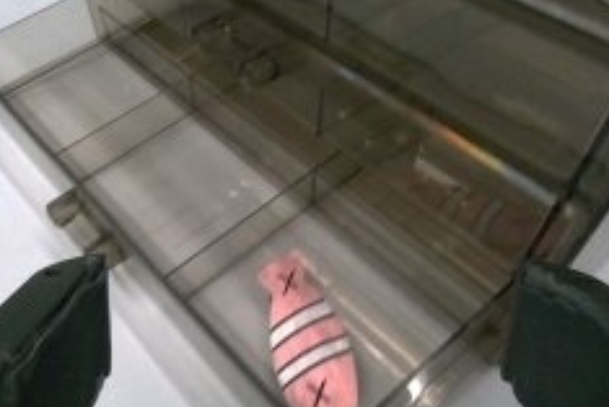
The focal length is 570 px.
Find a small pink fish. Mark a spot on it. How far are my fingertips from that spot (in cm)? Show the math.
Where the fingertips would meet: pixel (295, 279), depth ≈ 11.2 cm
Small pink fish: pixel (309, 343), depth ≈ 16.8 cm
Forward = object depth − fingertip depth = 16.8 − 11.2 = 5.6 cm
Right of the fingertips ≈ 0.9 cm
Down from the fingertips ≈ 2.2 cm
Distance = √(forward² + right² + down²) = √(5.6² + 0.9² + 2.2²) = 6.1 cm
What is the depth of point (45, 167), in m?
0.221
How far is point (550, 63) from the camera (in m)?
0.105
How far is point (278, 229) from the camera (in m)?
0.201
